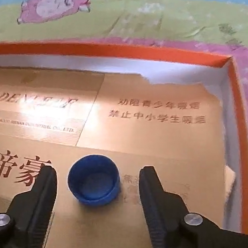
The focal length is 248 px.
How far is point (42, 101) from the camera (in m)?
0.211
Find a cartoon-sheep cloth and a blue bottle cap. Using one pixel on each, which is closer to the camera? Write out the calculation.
Cartoon-sheep cloth: pixel (144, 14), depth ≈ 30.2 cm
Blue bottle cap: pixel (93, 181), depth ≈ 14.5 cm
Compare the depths: 14.5 < 30.2
Answer: blue bottle cap
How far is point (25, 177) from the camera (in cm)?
16.2
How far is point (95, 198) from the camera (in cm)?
13.8
